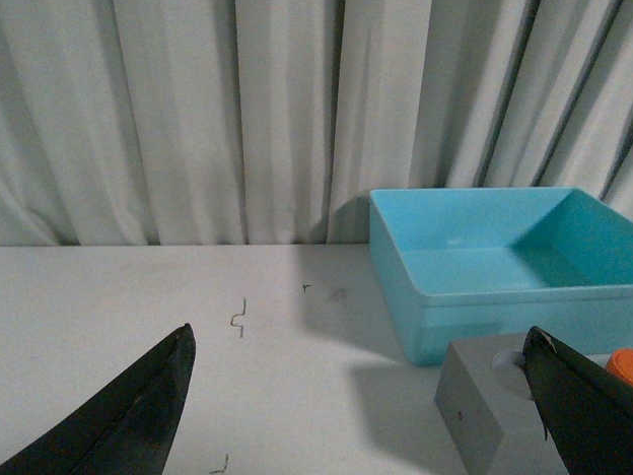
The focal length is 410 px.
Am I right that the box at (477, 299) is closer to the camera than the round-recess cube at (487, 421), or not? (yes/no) No
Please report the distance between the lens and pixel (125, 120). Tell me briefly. The depth is 20.1 inches.
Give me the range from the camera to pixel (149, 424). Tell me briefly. 3.0 inches, roughly.
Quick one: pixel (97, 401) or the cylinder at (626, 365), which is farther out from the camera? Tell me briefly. The cylinder at (626, 365), it's more distant.
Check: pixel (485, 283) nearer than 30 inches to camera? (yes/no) Yes
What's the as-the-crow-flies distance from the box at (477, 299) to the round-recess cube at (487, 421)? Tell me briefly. Roughly 4.3 inches.
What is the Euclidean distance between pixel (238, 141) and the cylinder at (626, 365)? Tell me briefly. About 18.4 inches.
